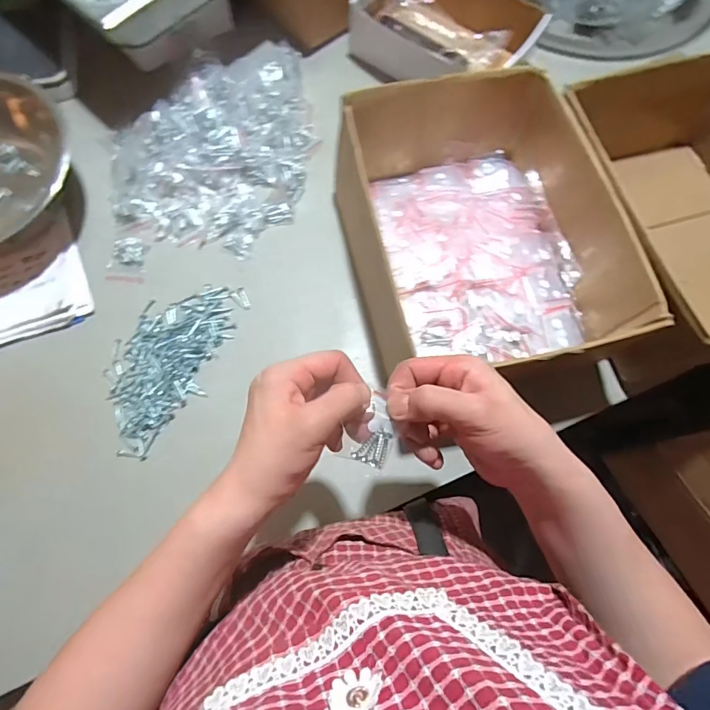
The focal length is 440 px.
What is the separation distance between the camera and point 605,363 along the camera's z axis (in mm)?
529

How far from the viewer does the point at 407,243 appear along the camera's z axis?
0.545 m

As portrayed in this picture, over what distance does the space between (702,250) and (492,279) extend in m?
0.299

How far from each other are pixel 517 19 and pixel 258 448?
0.691 m

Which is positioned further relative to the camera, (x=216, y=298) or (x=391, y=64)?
(x=391, y=64)

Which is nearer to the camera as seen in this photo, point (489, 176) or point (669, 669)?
point (669, 669)

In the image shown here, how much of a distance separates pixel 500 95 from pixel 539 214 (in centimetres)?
14.1

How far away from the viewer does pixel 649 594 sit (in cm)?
30.9

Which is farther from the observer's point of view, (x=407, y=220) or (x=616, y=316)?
(x=407, y=220)

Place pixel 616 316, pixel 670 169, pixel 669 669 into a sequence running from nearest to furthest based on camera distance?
pixel 669 669 → pixel 616 316 → pixel 670 169

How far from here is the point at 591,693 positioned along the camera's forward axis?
19.3cm

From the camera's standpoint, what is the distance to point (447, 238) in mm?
546

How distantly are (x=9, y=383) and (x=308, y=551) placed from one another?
401 mm

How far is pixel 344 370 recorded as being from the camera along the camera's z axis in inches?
12.43

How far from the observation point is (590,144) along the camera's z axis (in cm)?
47.9

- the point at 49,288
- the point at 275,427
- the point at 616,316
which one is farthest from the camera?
the point at 49,288

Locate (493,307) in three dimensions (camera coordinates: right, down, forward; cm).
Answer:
(16.3, -5.5, 53.6)

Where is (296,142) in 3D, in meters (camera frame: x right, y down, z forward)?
(-0.080, -0.285, 0.612)

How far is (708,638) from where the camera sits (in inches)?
12.55

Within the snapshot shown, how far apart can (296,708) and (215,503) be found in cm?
12.0

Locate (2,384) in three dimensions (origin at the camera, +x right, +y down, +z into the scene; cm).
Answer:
(-40.0, 3.4, 48.4)

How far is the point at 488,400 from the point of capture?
0.290 metres

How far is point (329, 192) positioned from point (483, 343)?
28.3 cm
